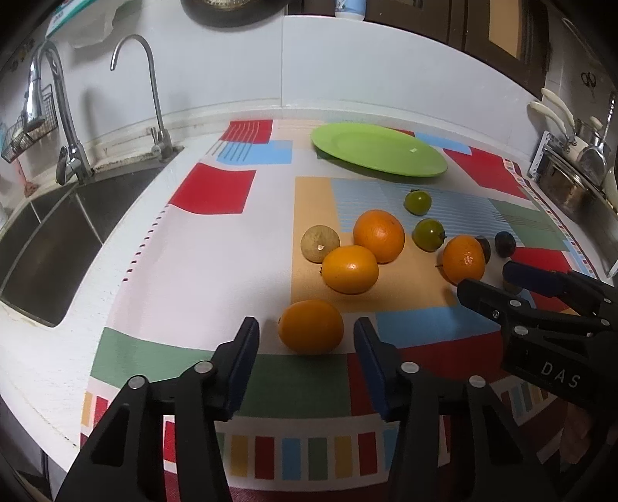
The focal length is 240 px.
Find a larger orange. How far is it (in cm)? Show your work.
Pixel: (378, 231)
Opposite edges: (359, 217), (401, 251)
Apparent size = √((401 − 359)² + (251 − 217)²) = 54 px
Physical size ≈ 4.0 cm
Distance from the camera = focal length × physical size ÷ apparent size = 240 × 4.0 ÷ 54 = 17.8 cm
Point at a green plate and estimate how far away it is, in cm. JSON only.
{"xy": [367, 145], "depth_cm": 35.0}
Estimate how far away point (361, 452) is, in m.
0.092
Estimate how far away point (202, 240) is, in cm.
19.2
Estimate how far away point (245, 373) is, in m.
0.087
